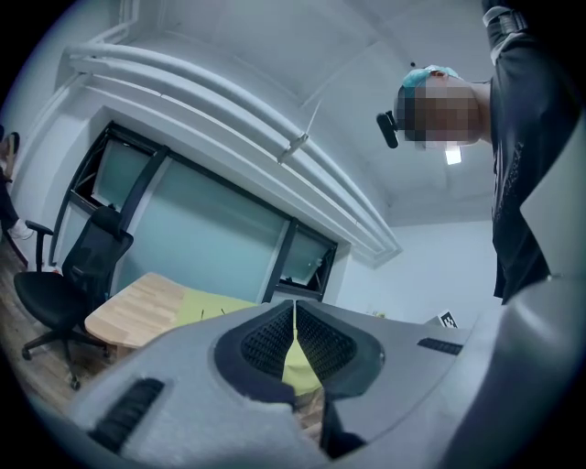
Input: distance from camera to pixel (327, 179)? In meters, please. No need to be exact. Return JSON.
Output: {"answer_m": 1.25}
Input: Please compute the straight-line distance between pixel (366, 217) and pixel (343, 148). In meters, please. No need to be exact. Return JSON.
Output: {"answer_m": 1.18}
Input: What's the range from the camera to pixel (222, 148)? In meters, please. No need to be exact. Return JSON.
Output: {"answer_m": 1.05}
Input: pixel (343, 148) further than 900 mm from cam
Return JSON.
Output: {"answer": true}
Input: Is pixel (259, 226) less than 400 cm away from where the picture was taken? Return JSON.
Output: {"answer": true}
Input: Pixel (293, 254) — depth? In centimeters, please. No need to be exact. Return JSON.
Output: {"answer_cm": 196}
